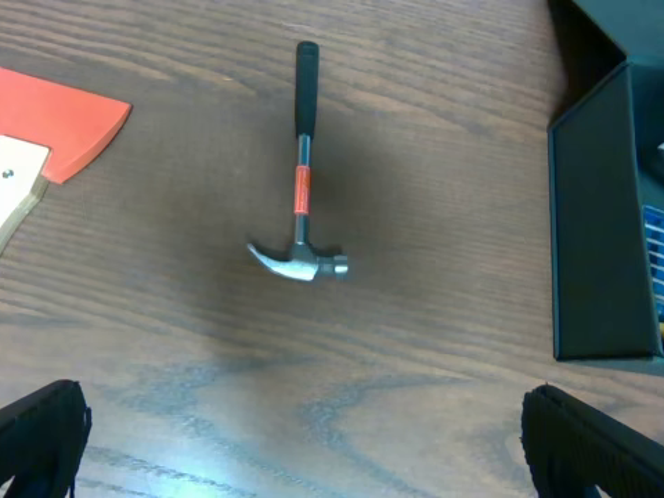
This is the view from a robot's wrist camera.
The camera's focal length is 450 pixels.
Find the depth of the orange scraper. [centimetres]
29.9 cm
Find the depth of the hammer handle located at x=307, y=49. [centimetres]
33.9 cm
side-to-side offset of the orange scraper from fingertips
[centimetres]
17.2 cm left
